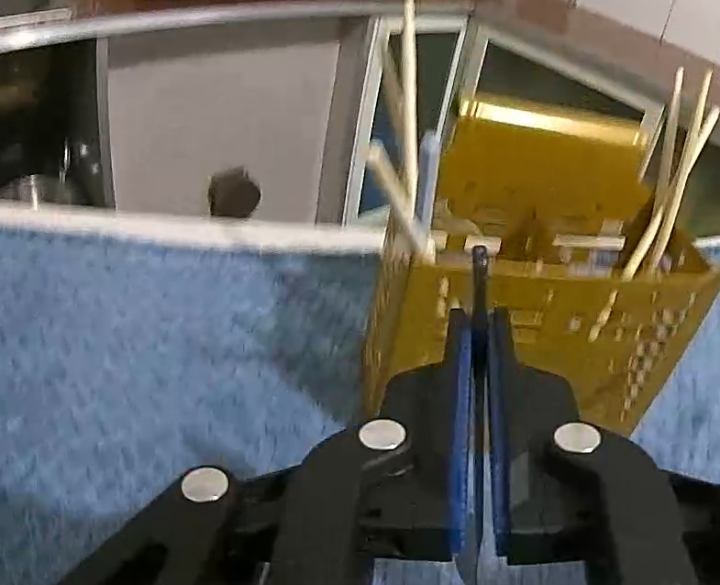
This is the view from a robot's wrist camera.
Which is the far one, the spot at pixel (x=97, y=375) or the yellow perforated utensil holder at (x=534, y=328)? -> Farther: the spot at pixel (x=97, y=375)
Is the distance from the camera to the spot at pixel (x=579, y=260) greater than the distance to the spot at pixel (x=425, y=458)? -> yes
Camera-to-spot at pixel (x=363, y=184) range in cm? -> Approximately 139.4 cm.
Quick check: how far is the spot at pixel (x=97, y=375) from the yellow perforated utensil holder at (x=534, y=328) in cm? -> Somewhere around 23.0 cm.
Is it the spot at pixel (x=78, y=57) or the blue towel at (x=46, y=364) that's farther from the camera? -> Probably the spot at pixel (x=78, y=57).
